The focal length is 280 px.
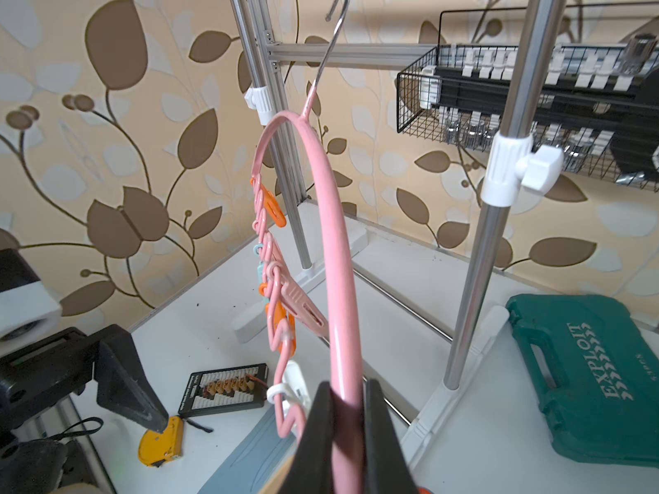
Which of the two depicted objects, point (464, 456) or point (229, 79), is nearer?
point (464, 456)

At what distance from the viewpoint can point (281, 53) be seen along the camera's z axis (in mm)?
714

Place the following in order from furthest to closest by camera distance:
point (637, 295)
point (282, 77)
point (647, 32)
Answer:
point (282, 77), point (637, 295), point (647, 32)

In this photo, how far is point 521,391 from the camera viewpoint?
1.455ft

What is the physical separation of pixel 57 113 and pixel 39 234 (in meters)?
0.214

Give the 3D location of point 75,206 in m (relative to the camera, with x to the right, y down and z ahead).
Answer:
(-0.500, -0.077, 0.581)

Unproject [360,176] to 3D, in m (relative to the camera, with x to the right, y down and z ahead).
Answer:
(0.092, -0.186, 0.773)

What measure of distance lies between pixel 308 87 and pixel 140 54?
36.7 cm

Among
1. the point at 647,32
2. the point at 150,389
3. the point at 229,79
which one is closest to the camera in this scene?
the point at 150,389

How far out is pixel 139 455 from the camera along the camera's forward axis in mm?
467

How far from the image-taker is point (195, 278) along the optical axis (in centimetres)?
83.1

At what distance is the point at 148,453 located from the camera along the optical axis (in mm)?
466

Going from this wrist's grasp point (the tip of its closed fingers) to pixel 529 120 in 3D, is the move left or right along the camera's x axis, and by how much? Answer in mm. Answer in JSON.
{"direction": "right", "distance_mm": 132}

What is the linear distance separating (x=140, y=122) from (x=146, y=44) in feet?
0.458

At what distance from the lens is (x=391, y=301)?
2.011ft

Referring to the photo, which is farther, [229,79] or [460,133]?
[229,79]

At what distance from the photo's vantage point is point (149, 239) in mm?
704

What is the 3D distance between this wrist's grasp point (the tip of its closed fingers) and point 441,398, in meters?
0.401

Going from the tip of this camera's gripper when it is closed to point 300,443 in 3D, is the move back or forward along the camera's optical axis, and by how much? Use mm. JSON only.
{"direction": "back", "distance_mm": 24}

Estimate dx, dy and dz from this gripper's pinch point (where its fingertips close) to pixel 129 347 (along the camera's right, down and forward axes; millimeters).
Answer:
(-174, 30, 151)

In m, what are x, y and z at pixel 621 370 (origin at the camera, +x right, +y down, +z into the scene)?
(0.437, 0.173, 0.389)

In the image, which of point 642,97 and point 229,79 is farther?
point 229,79

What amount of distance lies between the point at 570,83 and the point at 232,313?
2.269 ft

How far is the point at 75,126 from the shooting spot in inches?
21.20

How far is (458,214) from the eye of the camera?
63.2cm

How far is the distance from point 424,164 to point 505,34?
25.5 cm

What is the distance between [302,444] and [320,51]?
2.420 feet
